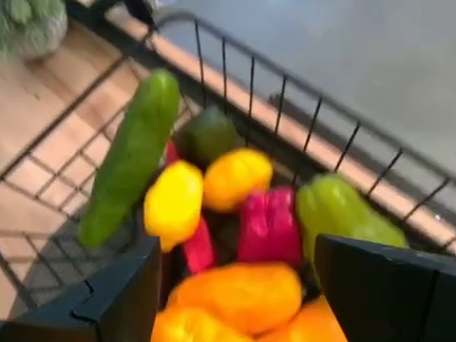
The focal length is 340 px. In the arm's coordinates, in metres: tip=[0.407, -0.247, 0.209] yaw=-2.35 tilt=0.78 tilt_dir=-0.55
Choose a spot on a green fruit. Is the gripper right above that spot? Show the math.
Green fruit: at (207, 137)
Going straight down, the gripper lands at: (268, 295)
Gap right in the image ≈ -0.044 m
Gap up in the image ≈ 0.131 m
Image right, in the arm's axes = (cos(yaw), sin(yaw)) = (cos(-2.35), sin(-2.35)) = (-0.703, -0.711)
Image up, in the arm's axes = (-sin(yaw), cos(yaw)) = (0.711, -0.703)
Move = gap right · image right + gap up · image up = -0.044 · (-0.703, -0.711) + 0.131 · (0.711, -0.703) = (0.124, -0.061) m
Target = tip + move = (0.407, -0.247) + (0.124, -0.061) = (0.531, -0.308) m
Length of the move = √(0.124² + (-0.061)²) = 0.138 m
Lined up (within 0.02 m)? 0.138 ≥ 0.02, so no
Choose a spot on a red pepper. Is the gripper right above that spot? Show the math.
Red pepper: at (197, 247)
Going straight down, the gripper lands at: (268, 295)
Gap right in the image ≈ -0.060 m
Gap up in the image ≈ 0.044 m
Image right, in the arm's axes = (cos(yaw), sin(yaw)) = (cos(-2.35), sin(-2.35)) = (-0.703, -0.711)
Image up, in the arm's axes = (-sin(yaw), cos(yaw)) = (0.711, -0.703)
Move = gap right · image right + gap up · image up = -0.060 · (-0.703, -0.711) + 0.044 · (0.711, -0.703) = (0.073, 0.012) m
Target = tip + move = (0.407, -0.247) + (0.073, 0.012) = (0.480, -0.235) m
Length of the move = √(0.073² + 0.012²) = 0.074 m
Lined up (within 0.02 m)? 0.074 ≥ 0.02, so no
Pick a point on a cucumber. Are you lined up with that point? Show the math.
Cucumber: at (128, 169)
Going straight down, the gripper lands at: (268, 295)
Gap right in the image ≈ -0.106 m
Gap up in the image ≈ 0.098 m
Image right, in the arm's axes = (cos(yaw), sin(yaw)) = (cos(-2.35), sin(-2.35)) = (-0.703, -0.711)
Image up, in the arm's axes = (-sin(yaw), cos(yaw)) = (0.711, -0.703)
Move = gap right · image right + gap up · image up = -0.106 · (-0.703, -0.711) + 0.098 · (0.711, -0.703) = (0.144, 0.006) m
Target = tip + move = (0.407, -0.247) + (0.144, 0.006) = (0.551, -0.241) m
Length of the move = √(0.144² + 0.006²) = 0.144 m
Lined up (within 0.02 m)? 0.144 ≥ 0.02, so no
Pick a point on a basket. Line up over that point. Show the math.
Basket: at (19, 228)
Going straight down, the gripper lands at: (268, 295)
Gap right in the image ≈ -0.269 m
Gap up in the image ≈ 0.079 m
Image right, in the arm's axes = (cos(yaw), sin(yaw)) = (cos(-2.35), sin(-2.35)) = (-0.703, -0.711)
Image up, in the arm's axes = (-sin(yaw), cos(yaw)) = (0.711, -0.703)
Move = gap right · image right + gap up · image up = -0.269 · (-0.703, -0.711) + 0.079 · (0.711, -0.703) = (0.245, 0.136) m
Target = tip + move = (0.407, -0.247) + (0.245, 0.136) = (0.652, -0.111) m
Length of the move = √(0.245² + 0.136²) = 0.280 m
Lined up before moving (within 0.02 m)? 0.280 ≥ 0.02, so no
